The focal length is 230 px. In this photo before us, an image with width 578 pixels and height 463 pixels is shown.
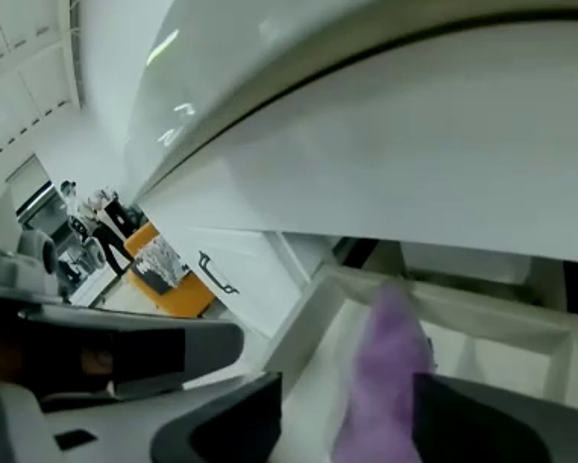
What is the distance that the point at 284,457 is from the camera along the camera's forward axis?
0.547 ft

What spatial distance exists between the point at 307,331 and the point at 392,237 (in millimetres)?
156

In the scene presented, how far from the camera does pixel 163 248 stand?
3.307ft

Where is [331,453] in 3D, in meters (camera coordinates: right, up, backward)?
(0.026, -0.189, -0.143)

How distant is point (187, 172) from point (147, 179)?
0.04 m

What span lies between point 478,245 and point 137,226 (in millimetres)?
4122

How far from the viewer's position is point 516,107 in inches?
1.71

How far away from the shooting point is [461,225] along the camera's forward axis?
81 mm

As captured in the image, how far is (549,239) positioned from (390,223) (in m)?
0.07

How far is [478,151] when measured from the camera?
2.36 inches

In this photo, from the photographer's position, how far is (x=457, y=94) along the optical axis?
5.5 centimetres

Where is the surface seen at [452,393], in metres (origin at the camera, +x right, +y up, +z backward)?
(0.047, -0.049, -0.046)

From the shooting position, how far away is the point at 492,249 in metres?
0.08

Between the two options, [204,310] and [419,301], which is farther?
[204,310]

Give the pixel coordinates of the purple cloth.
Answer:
(380, 430)

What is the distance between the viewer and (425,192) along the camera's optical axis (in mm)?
86

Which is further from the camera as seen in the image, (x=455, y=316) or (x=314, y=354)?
(x=314, y=354)

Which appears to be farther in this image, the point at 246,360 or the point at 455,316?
the point at 246,360

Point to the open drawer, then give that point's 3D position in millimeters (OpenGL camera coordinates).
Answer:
[496,319], at (147, -62, -113)
